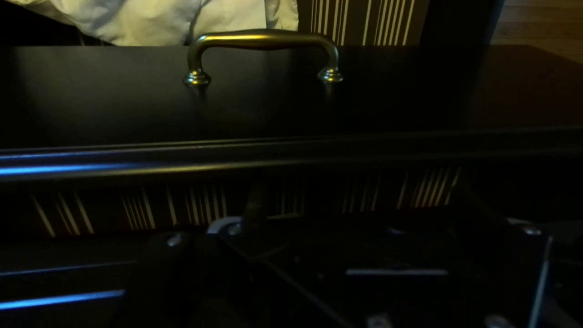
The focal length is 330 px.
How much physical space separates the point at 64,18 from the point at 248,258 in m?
0.414

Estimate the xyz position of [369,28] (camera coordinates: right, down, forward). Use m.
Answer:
(0.119, -0.216, 0.529)

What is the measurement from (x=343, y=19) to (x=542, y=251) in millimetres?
481

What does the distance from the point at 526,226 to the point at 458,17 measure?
0.432 m

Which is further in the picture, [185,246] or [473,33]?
[473,33]

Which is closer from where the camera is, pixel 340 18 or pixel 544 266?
pixel 544 266

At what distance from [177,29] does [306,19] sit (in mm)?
198

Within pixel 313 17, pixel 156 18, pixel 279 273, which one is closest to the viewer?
pixel 279 273

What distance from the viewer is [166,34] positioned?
397 mm

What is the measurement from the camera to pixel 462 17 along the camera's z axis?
0.452m

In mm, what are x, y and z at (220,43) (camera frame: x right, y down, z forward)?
(-48, -79, 217)

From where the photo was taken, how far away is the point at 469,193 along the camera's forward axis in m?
0.147

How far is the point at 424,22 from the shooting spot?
536 millimetres

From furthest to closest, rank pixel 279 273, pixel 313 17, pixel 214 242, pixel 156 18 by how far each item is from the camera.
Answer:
pixel 313 17, pixel 156 18, pixel 214 242, pixel 279 273

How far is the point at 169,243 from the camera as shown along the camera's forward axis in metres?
0.105

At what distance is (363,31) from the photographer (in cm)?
53.1

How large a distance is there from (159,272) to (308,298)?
0.143 ft

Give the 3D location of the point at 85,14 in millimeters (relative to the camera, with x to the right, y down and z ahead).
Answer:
(-221, -161, 355)

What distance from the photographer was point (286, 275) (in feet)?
0.282

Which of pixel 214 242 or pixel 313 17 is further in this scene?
pixel 313 17

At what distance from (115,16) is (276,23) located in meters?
0.203

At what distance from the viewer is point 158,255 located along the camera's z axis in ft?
0.330

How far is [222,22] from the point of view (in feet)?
1.340
